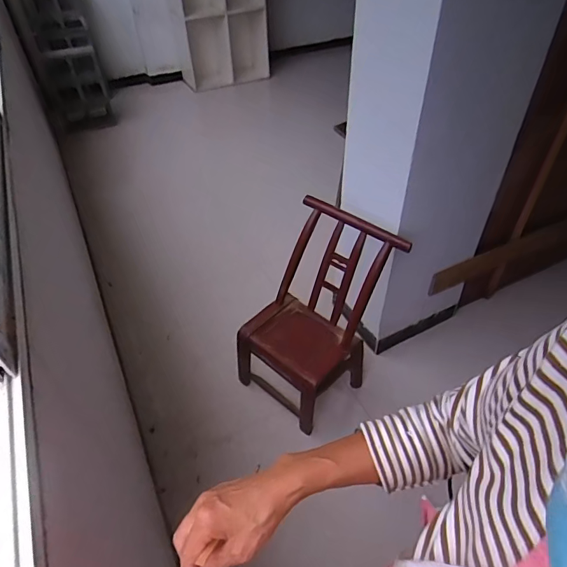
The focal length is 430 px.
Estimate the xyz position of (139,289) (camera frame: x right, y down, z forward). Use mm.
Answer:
(-680, 30, 2014)

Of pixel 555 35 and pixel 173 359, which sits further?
pixel 173 359

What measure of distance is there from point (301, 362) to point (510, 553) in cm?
119.1

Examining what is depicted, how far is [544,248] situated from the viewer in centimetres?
192.6

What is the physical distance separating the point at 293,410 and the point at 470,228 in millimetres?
944

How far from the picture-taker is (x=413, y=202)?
1.364 m

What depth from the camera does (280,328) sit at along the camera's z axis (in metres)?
1.494

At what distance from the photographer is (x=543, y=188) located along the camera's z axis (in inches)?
68.20

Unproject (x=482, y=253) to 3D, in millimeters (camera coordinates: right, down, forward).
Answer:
(797, -120, 1708)

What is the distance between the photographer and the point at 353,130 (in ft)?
4.040

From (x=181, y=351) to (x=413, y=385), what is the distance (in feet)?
3.226

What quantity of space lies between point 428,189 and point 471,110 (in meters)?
0.254

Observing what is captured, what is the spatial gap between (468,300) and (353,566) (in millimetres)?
1176

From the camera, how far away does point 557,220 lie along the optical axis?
6.141ft

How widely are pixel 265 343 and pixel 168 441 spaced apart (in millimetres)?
498

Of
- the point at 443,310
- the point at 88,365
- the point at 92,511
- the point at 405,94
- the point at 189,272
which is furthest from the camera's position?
the point at 189,272

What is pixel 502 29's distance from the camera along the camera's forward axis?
3.503 feet

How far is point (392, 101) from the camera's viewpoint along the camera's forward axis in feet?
3.602

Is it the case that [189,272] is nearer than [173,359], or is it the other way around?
[173,359]

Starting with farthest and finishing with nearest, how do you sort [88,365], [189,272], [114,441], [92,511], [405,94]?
1. [189,272]
2. [88,365]
3. [114,441]
4. [92,511]
5. [405,94]

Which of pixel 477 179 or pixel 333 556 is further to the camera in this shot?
pixel 477 179

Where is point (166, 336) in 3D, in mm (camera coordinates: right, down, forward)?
(-508, 230, 1857)

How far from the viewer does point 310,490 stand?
413 mm
